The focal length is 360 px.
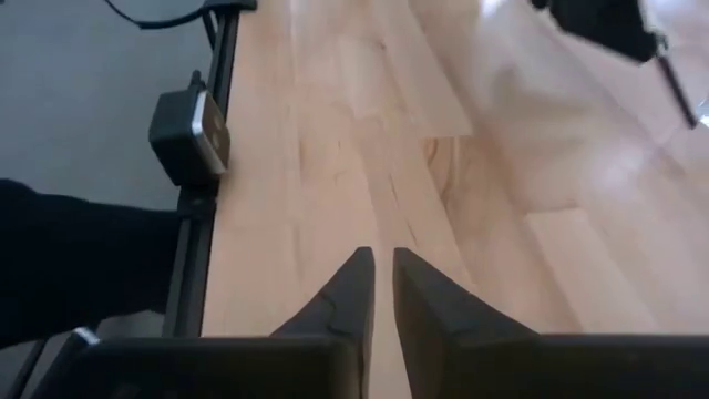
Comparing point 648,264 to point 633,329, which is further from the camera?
point 648,264

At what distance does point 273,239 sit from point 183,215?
0.204 ft

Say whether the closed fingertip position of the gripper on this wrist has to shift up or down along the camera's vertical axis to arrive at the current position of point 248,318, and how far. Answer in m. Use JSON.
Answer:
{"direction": "down", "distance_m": 0.045}

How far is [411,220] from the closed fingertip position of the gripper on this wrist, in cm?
12.9

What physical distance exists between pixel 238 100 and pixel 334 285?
27.2cm

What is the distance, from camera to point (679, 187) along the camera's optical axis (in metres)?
0.253

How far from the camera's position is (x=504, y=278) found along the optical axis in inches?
8.26

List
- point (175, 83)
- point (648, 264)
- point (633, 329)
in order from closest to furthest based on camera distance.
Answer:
point (633, 329), point (648, 264), point (175, 83)

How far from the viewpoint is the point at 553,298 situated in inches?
7.97

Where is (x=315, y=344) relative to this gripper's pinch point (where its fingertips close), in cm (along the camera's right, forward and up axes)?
(-1.4, -7.4, 0.4)

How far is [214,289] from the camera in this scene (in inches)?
8.09

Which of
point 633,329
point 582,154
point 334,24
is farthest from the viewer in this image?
point 334,24

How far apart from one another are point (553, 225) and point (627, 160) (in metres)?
0.097

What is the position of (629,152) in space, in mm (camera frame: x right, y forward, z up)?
(214, 274, 38)

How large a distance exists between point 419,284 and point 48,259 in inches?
18.48

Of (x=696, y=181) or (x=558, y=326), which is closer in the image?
(x=558, y=326)

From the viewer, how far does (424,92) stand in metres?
0.317

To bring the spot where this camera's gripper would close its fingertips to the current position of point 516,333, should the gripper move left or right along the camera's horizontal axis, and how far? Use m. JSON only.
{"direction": "right", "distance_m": 0.017}

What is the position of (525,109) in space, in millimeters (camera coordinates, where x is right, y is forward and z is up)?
(148, 303, 79)

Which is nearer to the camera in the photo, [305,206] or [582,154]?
[305,206]

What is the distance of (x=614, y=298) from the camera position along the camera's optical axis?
202mm

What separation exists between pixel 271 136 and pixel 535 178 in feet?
0.653

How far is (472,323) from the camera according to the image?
6.3 centimetres

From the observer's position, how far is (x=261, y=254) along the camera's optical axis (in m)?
0.220

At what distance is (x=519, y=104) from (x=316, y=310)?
303mm

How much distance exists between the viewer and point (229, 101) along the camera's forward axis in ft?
1.014

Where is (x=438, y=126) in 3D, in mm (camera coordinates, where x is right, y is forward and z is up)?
(70, 289, 60)
